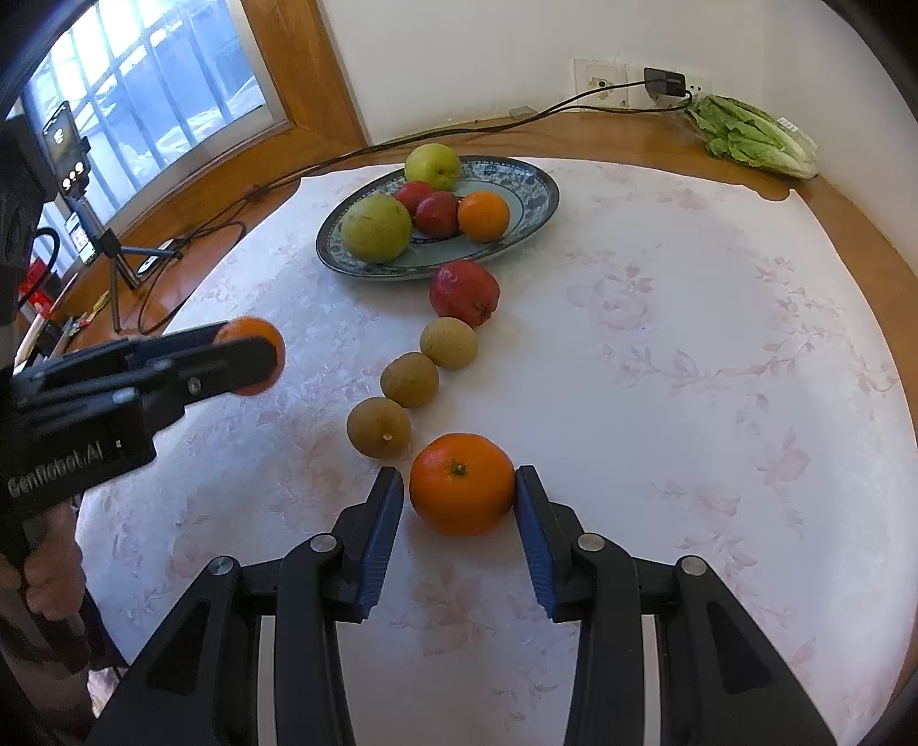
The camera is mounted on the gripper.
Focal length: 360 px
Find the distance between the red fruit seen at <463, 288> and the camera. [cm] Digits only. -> 15.8
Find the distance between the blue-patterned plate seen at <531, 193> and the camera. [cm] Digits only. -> 23.0
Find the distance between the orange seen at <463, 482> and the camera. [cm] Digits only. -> 10.7
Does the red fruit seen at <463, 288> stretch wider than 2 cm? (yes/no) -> Yes.
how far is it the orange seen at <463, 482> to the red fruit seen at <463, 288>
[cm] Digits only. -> 9.0
